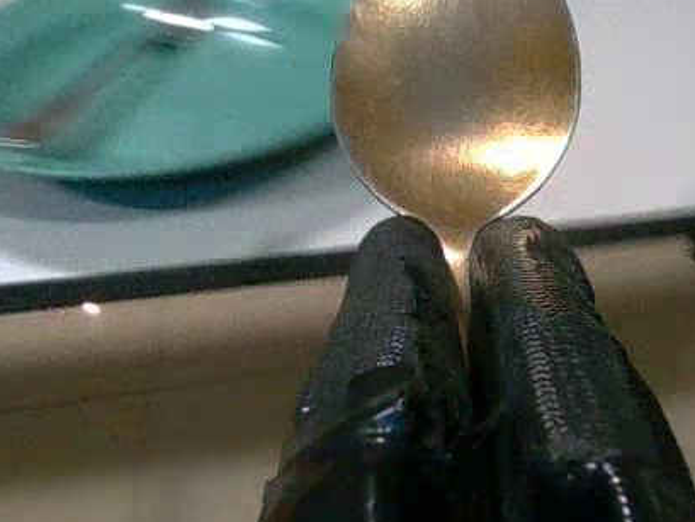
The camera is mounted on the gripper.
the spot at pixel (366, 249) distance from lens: 9.6 centimeters
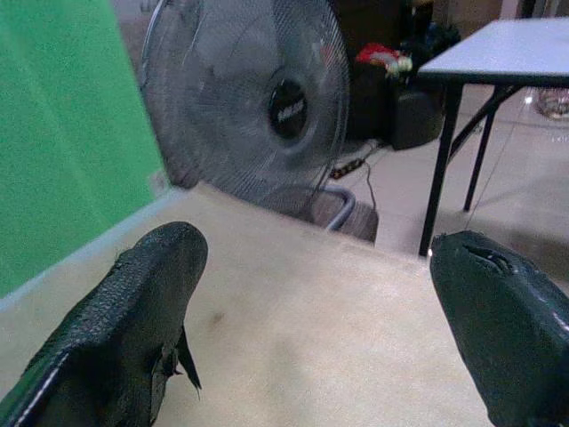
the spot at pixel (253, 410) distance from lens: 20.2 centimeters
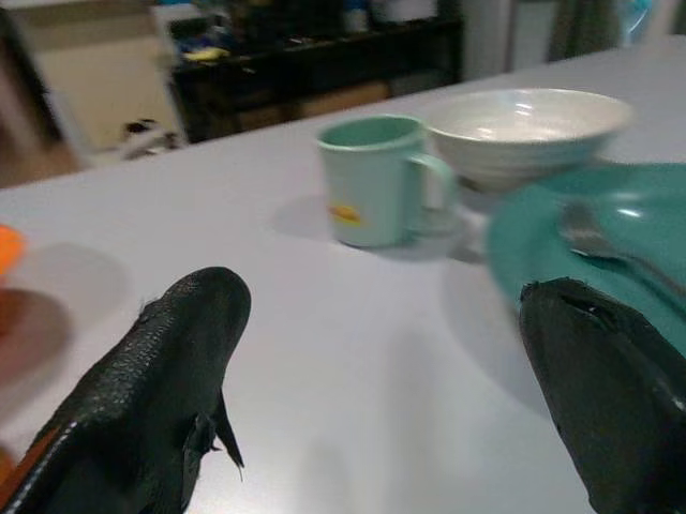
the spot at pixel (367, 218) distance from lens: 31.3 centimeters
